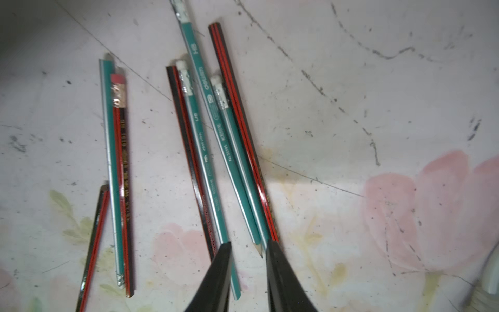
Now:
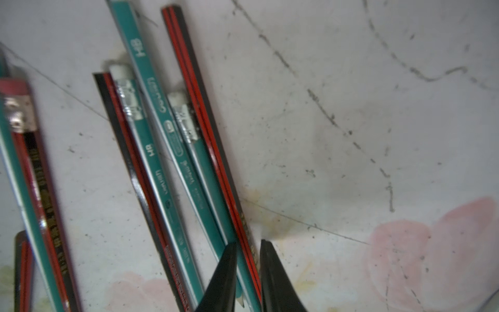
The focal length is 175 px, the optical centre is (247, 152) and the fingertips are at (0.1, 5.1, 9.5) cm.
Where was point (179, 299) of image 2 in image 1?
[210, 248]
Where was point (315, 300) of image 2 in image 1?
[323, 255]
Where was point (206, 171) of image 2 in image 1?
[234, 132]
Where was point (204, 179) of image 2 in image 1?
[232, 137]
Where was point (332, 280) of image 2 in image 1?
[336, 234]
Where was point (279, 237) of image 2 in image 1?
[288, 190]
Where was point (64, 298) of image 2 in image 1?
[125, 244]
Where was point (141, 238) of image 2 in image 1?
[184, 192]
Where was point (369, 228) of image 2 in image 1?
[362, 181]
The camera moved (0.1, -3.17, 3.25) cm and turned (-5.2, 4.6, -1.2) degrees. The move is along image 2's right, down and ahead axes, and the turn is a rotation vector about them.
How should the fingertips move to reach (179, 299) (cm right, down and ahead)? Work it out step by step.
Same point in image 1: (210, 248)
Lens distortion: small
Corrected for the turn = (210, 248) rotated by (5.2, -4.6, 1.2) degrees = (195, 229)
Parallax in y = 229 − 299 = -70 px
Pixels from centre = 229 − 152 = 77 px
Depth = (focal length × move down − pixels from centre × move ahead) / parallax = (175 × (-3.17) − 77 × 3.25) / (-70) = (-554.75 − 250.25) / (-70) = -805 / (-70) = 11.5 cm
Right of the camera ≈ -4.4 cm
Down from the camera ≈ 9.1 cm
From the fingertips = (right, down, depth) − fingertips = (-4.4, 9.1, 11.5) − (0.1, 5.1, 9.5) = (-4.5, 4.0, 2.0) cm
Would closing now pinch that exact spot? no
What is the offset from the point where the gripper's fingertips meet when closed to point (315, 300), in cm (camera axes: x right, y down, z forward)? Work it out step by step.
Same point in image 1: (323, 255)
Lens distortion: small
Corrected for the turn = (323, 255) rotated by (5.2, -4.6, 1.2) degrees = (302, 233)
Parallax in y = 233 − 300 = -67 px
Pixels from centre = 233 − 152 = 81 px
Depth = (focal length × move down − pixels from centre × move ahead) / parallax = (175 × (-3.17) − 81 × 3.25) / (-67) = (-554.75 − 263.25) / (-67) = -818 / (-67) = 12.2 cm
Right of the camera ≈ 4.8 cm
Down from the camera ≈ 9.7 cm
From the fingertips = (right, down, depth) − fingertips = (4.8, 9.7, 12.2) − (0.1, 5.1, 9.5) = (4.7, 4.6, 2.7) cm
Would closing now pinch that exact spot? no
